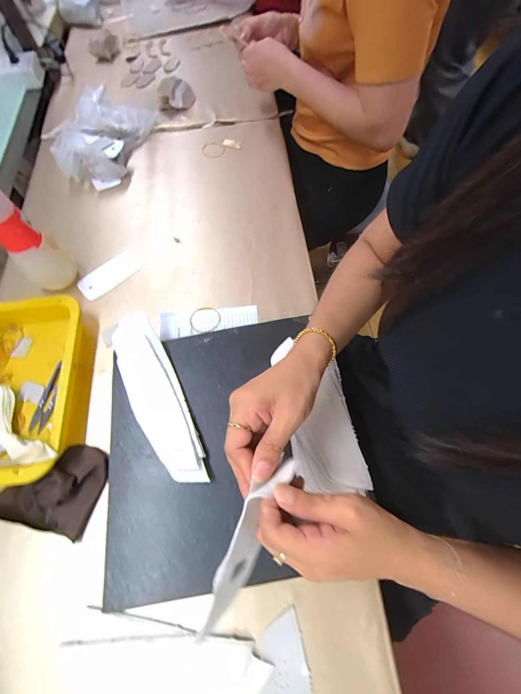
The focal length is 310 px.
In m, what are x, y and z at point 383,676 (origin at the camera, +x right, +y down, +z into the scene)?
(0.123, 0.330, 0.306)

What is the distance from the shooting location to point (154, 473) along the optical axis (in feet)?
1.20

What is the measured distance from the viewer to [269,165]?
0.63 m

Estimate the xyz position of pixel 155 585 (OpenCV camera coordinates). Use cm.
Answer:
(-11.1, 25.1, 32.1)

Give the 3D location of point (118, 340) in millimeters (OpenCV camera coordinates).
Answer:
(-198, -9, 424)

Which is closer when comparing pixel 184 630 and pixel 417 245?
pixel 417 245

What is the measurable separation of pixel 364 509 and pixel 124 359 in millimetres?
337

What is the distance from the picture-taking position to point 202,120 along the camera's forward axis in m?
0.68

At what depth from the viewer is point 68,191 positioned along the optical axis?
586 millimetres

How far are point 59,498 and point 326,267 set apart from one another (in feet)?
3.50

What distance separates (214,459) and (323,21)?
68.2 centimetres

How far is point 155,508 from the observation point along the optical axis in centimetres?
35.0

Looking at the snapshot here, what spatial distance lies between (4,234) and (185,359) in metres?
0.28

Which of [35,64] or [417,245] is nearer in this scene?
[417,245]

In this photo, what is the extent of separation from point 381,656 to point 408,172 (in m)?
0.48

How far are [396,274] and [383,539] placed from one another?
0.652 feet

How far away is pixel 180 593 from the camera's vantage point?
0.32 metres

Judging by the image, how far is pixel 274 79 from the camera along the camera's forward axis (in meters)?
0.58

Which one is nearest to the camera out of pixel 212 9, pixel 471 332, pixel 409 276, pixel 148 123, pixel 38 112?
pixel 471 332

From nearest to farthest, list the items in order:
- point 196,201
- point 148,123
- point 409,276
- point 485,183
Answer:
point 485,183, point 409,276, point 196,201, point 148,123

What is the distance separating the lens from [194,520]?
34.6 cm

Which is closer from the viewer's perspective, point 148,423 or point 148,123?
point 148,423

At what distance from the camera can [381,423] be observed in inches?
16.18
